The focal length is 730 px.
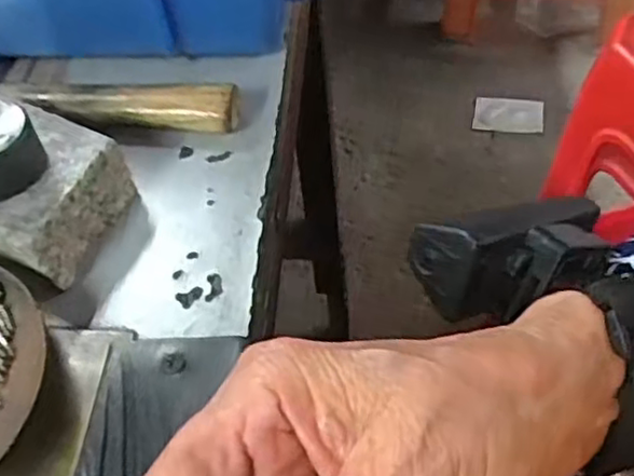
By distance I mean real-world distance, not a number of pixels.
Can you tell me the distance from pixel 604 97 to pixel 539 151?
73.5 centimetres

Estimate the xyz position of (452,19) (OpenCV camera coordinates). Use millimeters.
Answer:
(287, -460, 1556)

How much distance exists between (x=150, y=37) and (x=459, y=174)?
0.989 m

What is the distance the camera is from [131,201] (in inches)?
12.39

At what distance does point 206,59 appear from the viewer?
0.382 metres

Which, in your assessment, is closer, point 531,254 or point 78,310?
point 531,254

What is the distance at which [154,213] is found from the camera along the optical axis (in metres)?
0.317

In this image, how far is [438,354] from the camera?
0.594 ft

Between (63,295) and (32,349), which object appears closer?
(32,349)

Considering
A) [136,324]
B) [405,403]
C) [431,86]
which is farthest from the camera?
[431,86]

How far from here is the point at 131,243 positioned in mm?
305

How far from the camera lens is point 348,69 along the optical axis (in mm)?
1405

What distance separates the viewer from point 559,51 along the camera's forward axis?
59.96 inches

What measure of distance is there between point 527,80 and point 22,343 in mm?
1385

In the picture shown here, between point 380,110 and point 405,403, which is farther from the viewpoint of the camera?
point 380,110

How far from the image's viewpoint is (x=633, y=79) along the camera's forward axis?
576mm

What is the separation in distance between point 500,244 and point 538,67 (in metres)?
1.373

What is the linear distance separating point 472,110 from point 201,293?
1.210 metres

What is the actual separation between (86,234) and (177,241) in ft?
0.116

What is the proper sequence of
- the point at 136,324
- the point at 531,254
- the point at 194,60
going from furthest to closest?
the point at 194,60, the point at 136,324, the point at 531,254

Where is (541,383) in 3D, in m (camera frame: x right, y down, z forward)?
(0.056, 0.036, 0.180)

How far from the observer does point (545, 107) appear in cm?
137.5

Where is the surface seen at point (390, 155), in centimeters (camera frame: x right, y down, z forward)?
(13.2, -14.6, 131.2)
